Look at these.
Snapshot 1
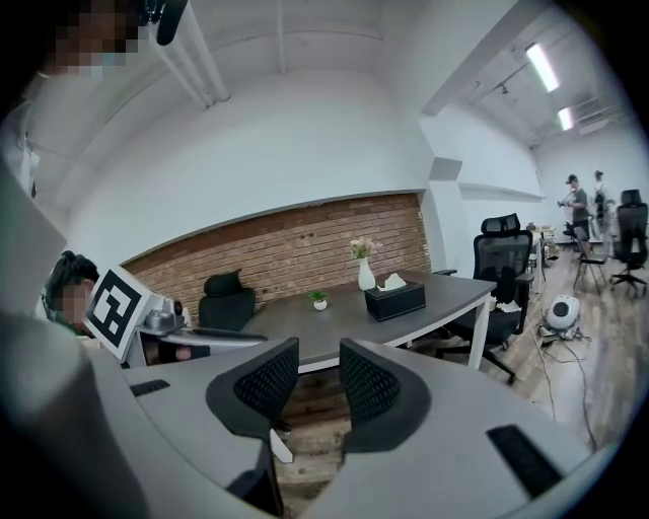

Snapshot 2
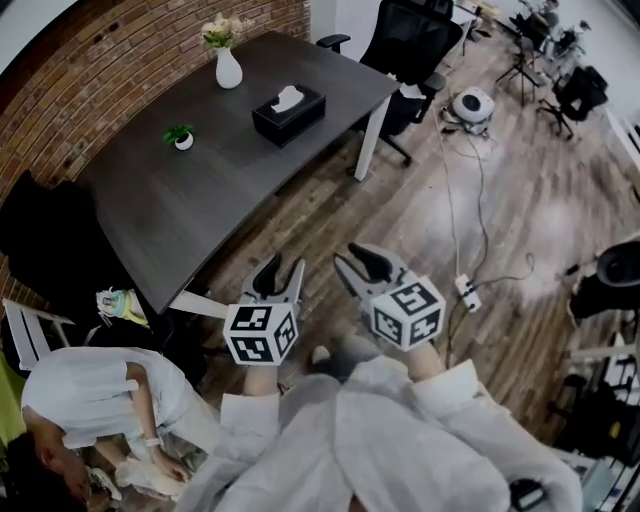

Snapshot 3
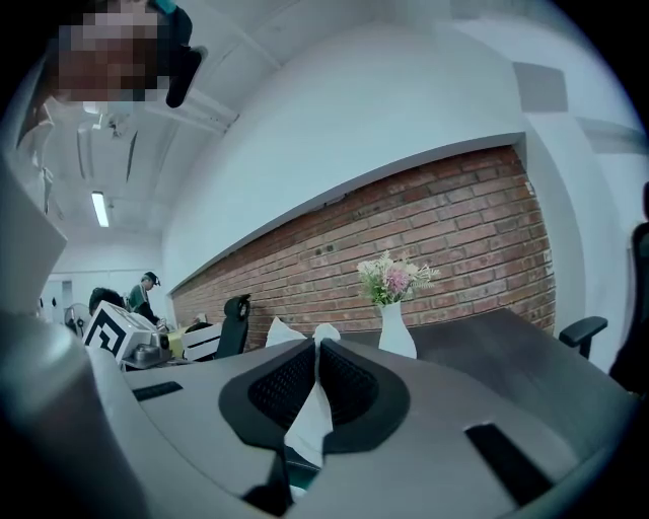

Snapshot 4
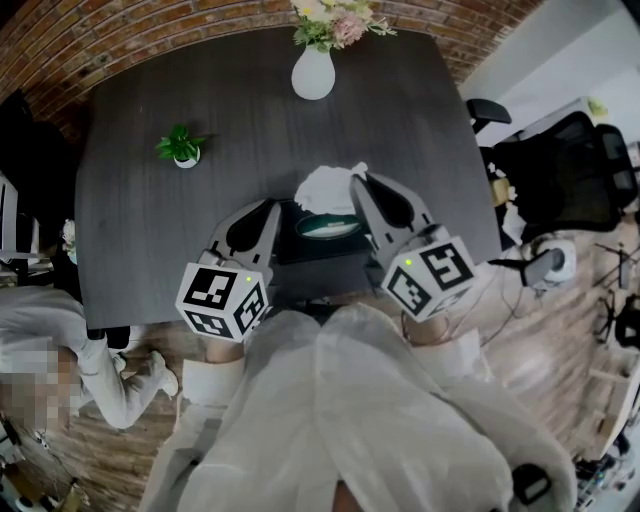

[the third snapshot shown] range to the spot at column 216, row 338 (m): 1.101
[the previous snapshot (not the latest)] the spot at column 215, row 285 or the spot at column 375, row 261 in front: spot at column 375, row 261
